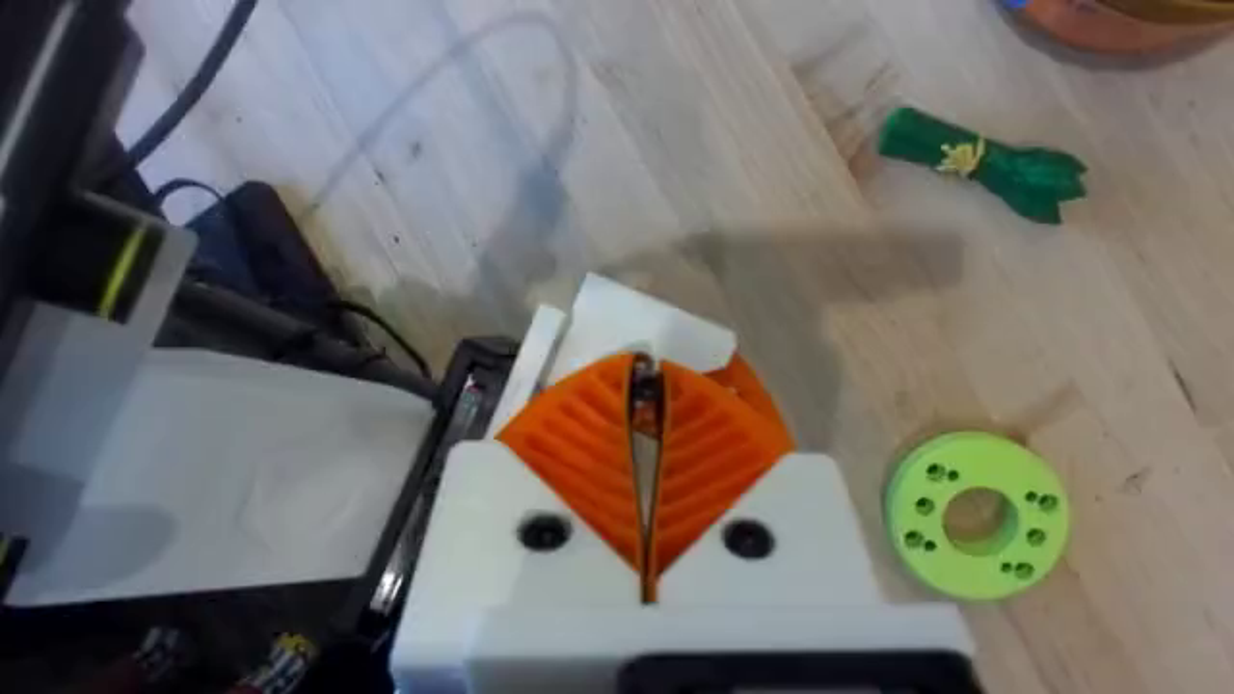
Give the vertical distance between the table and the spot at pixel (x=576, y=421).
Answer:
0.276 m
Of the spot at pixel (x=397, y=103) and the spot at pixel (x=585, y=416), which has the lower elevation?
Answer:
the spot at pixel (x=397, y=103)
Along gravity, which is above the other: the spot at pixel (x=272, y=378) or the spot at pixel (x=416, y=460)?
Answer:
the spot at pixel (x=272, y=378)
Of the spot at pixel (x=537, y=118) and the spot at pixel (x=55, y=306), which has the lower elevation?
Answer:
the spot at pixel (x=537, y=118)
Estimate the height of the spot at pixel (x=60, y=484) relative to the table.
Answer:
0.270 m
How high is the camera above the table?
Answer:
0.392 m
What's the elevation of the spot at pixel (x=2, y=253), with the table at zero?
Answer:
0.290 m
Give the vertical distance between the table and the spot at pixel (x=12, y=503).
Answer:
0.276 m
